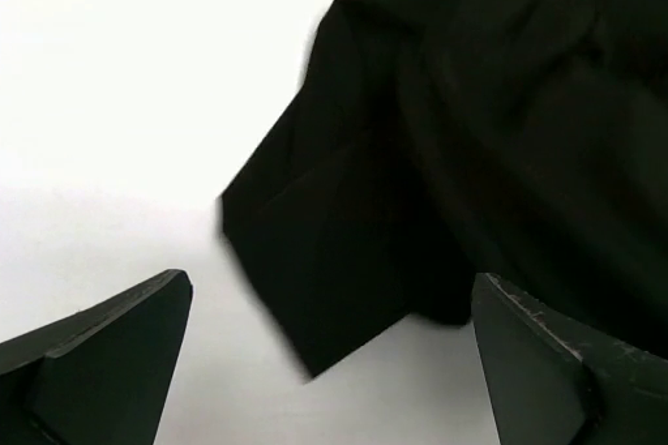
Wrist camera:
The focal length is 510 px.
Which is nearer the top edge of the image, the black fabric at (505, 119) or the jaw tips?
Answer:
the black fabric at (505, 119)
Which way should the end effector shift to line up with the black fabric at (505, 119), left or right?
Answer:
right
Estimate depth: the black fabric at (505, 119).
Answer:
approximately 345mm
